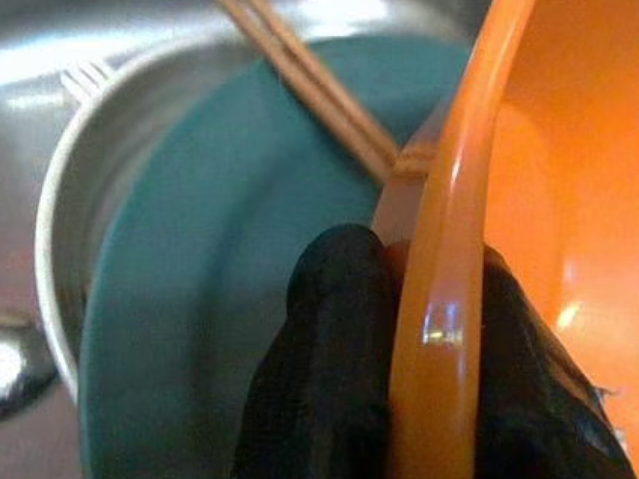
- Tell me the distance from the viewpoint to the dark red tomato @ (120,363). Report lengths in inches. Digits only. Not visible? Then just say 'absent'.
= absent
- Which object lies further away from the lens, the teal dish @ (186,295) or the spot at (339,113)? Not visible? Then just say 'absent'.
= spot at (339,113)
